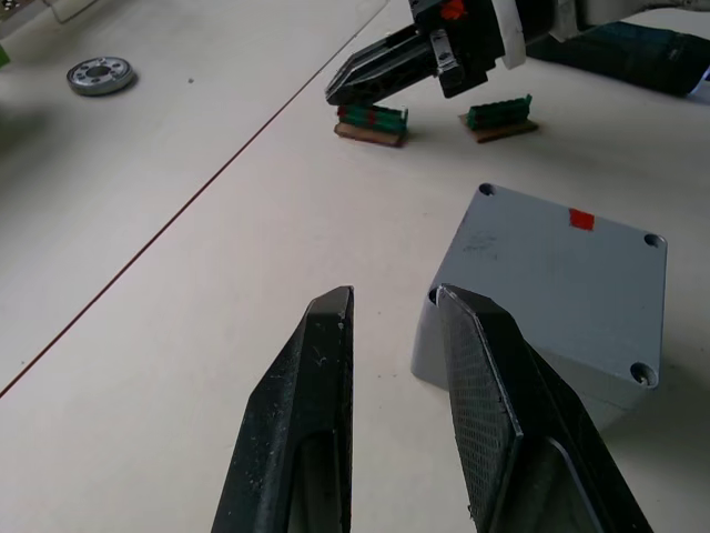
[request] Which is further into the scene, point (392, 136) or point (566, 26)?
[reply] point (392, 136)
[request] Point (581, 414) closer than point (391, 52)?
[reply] yes
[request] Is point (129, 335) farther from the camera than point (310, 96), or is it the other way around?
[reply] point (310, 96)
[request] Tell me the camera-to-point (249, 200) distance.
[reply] 26.6 cm
